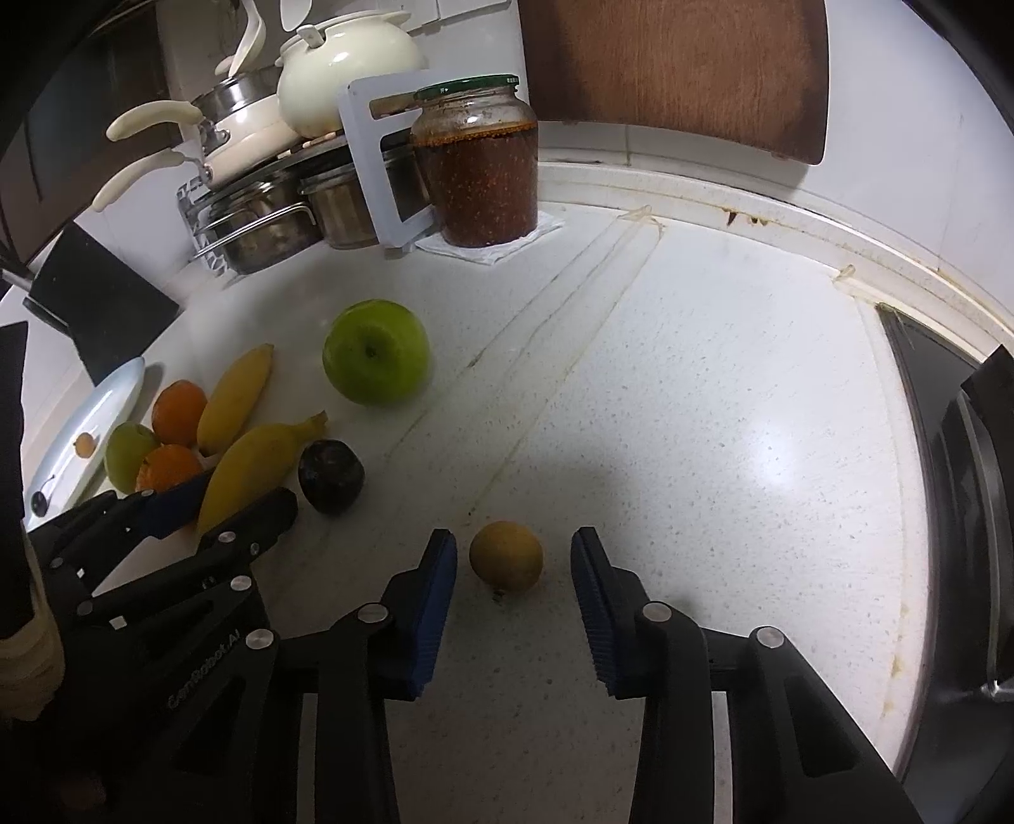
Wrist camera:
### If you wanted to hide one of these under the other, which would go underneath, the small round brown fruit seen at (505, 553) or the green apple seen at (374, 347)?
the small round brown fruit

### Suppose the robot is aiming for the dark little fruit seen at (333, 476) but is positioned above the small round brown fruit seen at (505, 553) by mistake. To fix this, should it move left or right?
left

### From one position equally far from both, which of the small round brown fruit seen at (505, 553) or the green apple would still fit entirely in the frame at a tighter zoom?
the small round brown fruit

### If this photo were rotated 180 degrees, which would then sit nearer the top edge, the green apple or the small round brown fruit seen at (505, 553)?
the small round brown fruit

### A vertical partition drawn in the image halfway between the banana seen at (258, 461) and the small round brown fruit seen at (505, 553) splits the picture in two. Which part holds the banana: left or right?
left

